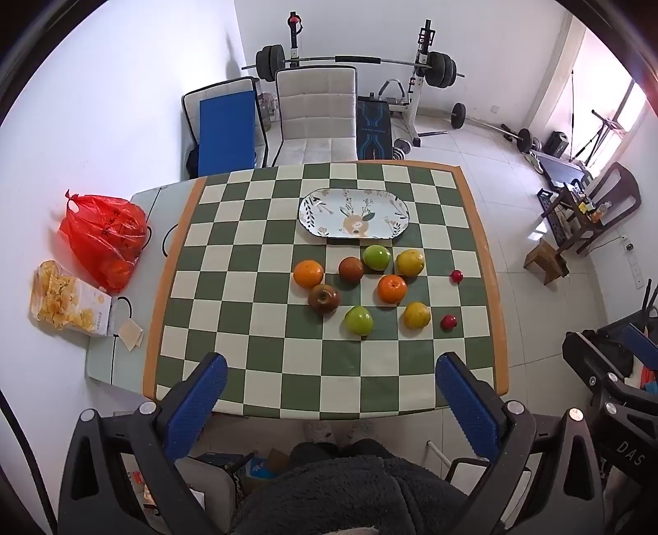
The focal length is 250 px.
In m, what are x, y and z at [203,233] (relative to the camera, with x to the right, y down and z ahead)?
(-0.352, -0.126, 0.628)

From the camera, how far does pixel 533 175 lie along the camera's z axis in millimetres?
1783

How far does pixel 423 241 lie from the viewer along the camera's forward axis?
0.60 meters

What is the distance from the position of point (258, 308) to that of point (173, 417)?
488 millimetres

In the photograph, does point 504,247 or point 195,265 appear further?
point 504,247

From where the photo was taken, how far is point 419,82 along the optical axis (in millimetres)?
1516

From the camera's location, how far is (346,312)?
53.6 centimetres

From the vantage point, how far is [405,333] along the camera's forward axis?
51.6cm

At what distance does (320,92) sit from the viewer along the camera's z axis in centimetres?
99.9

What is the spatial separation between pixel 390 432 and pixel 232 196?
46.15 inches

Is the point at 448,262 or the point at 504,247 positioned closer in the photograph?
the point at 448,262

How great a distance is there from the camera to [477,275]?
1.857 feet

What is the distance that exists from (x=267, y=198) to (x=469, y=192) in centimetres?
61.8

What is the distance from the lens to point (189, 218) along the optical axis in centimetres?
65.3

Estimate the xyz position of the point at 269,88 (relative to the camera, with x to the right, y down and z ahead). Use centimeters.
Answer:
(-54.6, -170.6, 173.5)

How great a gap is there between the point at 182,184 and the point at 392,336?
806 mm

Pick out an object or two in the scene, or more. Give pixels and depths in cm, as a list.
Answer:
- empty plate [354, 214]: 62.9 cm

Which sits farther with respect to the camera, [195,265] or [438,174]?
[438,174]
